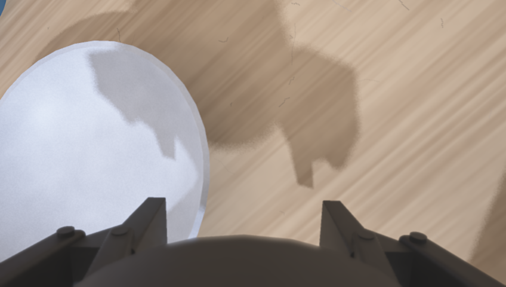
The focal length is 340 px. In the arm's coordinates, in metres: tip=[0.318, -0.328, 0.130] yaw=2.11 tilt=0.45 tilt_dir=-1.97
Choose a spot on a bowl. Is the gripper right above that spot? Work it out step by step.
Bowl: pixel (98, 145)
Spot straight below the gripper: (265, 217)
Offset right in the picture ≈ -0.096 m
Offset up in the picture ≈ 0.036 m
Picture right, in the arm's axes = (cos(yaw), sin(yaw)) = (cos(2.11), sin(2.11)) = (-0.513, 0.858)
Picture up, in the arm's axes = (-sin(yaw), cos(yaw)) = (-0.858, -0.513)
Move = offset right × picture right + offset up × picture up = -0.096 × (-0.513, 0.858) + 0.036 × (-0.858, -0.513) = (0.018, -0.101) m
Target = tip + move = (0.318, -0.328) + (0.018, -0.101) = (0.336, -0.429) m
Length of the move = √(0.018² + (-0.101)²) = 0.103 m
Lined up (within 0.02 m)? 0.103 ≥ 0.02, so no
